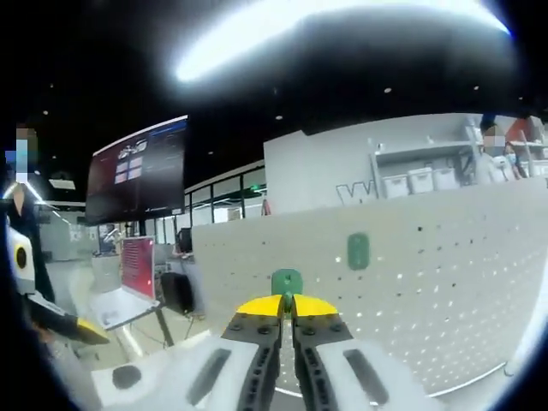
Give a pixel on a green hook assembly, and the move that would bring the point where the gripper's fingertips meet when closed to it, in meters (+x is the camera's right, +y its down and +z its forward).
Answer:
(287,281), offset (-0.009, 0.001, 0.009)

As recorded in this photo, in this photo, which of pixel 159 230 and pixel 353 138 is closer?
pixel 353 138

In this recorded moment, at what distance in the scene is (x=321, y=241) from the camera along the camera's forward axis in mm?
217

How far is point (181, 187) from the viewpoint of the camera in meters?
0.486

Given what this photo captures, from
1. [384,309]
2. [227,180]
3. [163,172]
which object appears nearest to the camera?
[384,309]

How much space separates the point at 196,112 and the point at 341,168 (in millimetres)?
2316

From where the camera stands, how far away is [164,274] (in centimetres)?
213.9

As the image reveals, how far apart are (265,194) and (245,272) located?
371.9cm

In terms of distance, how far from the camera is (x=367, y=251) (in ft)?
0.625

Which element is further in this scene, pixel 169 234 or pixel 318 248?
pixel 169 234

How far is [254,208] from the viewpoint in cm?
406.2

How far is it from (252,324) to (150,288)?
0.654m

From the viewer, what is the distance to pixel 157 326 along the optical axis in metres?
1.396

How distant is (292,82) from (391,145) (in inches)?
66.56

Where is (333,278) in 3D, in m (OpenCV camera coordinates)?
(0.061, 0.085, 0.208)

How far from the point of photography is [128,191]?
470 mm

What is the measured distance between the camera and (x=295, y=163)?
2863mm

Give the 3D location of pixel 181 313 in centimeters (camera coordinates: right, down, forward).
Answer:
(-144.5, 144.8, 192.8)
